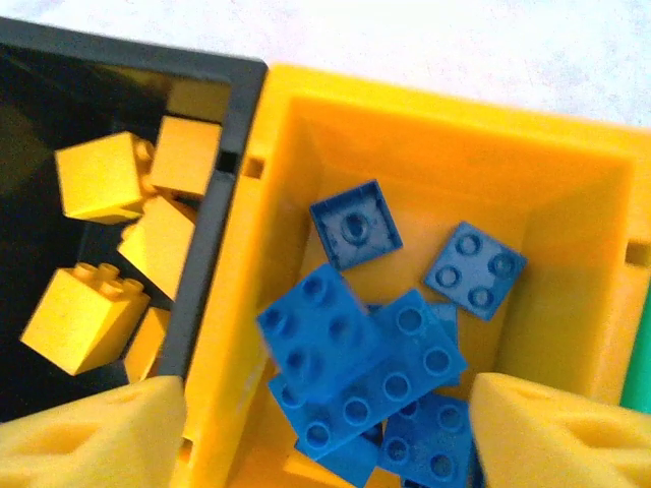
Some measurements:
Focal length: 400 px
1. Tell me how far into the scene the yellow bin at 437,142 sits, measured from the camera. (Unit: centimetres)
13.2
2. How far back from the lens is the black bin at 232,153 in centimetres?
12.7
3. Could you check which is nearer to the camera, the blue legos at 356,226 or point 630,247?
point 630,247
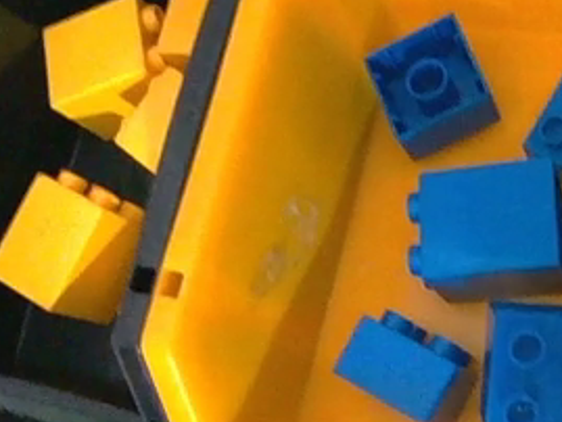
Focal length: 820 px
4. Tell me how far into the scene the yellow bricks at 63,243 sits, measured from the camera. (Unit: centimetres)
28.4
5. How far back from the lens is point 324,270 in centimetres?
26.4
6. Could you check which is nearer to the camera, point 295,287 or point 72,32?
point 295,287
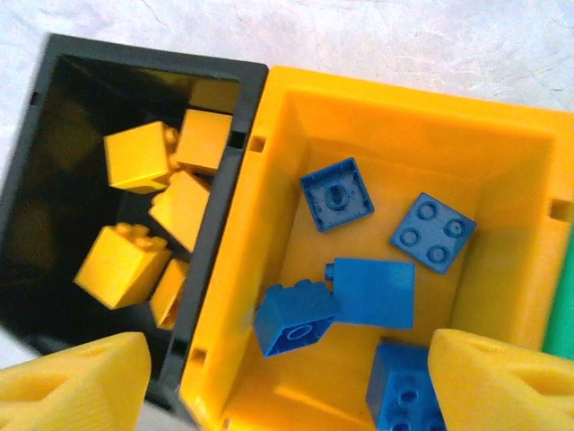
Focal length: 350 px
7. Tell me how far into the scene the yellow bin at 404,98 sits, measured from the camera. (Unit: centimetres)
13.5
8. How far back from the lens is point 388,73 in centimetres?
21.6
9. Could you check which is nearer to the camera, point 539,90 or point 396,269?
point 396,269
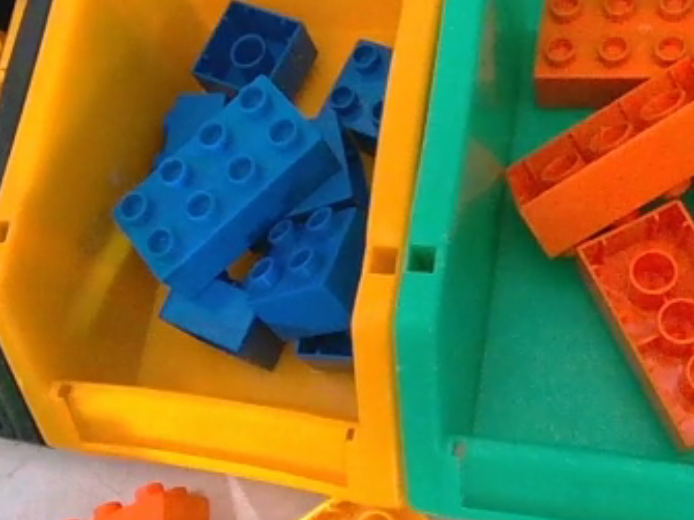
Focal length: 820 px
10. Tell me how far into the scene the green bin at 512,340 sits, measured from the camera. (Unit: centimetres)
25.4
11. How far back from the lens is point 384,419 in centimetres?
20.4
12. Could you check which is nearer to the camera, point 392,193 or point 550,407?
point 392,193
